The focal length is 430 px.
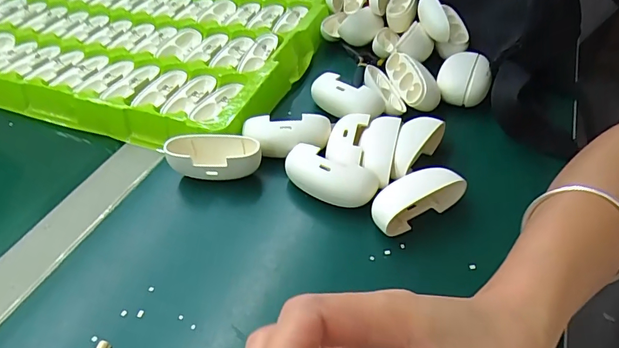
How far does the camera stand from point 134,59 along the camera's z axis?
42.1 centimetres

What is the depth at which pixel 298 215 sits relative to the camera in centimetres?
30.7

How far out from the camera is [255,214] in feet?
1.021

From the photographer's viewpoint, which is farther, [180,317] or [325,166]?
[325,166]

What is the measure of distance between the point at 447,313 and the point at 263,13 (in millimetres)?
401

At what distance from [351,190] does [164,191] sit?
13.8 centimetres

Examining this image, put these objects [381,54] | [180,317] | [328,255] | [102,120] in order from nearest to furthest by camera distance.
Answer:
[180,317], [328,255], [102,120], [381,54]

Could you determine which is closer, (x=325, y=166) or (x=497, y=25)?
(x=325, y=166)

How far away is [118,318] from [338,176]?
6.38 inches

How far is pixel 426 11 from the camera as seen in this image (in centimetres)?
44.1

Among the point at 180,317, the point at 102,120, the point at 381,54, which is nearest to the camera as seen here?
the point at 180,317

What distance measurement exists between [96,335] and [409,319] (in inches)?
7.44

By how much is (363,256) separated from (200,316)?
0.350 ft

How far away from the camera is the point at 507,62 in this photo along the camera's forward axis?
0.357 m

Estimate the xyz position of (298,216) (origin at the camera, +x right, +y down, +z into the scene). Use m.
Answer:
(-0.007, 0.030, 0.306)

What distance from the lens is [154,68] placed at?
1.340 ft

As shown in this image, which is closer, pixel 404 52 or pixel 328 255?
pixel 328 255

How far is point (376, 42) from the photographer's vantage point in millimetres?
410

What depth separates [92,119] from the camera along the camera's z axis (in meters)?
0.363

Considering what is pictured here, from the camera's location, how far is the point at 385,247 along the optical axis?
0.281 m

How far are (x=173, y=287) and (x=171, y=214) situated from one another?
0.057 meters

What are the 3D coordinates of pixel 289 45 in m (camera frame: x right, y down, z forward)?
(-0.020, -0.126, 0.421)

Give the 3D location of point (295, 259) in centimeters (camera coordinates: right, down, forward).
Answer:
(-0.9, 5.5, 28.0)
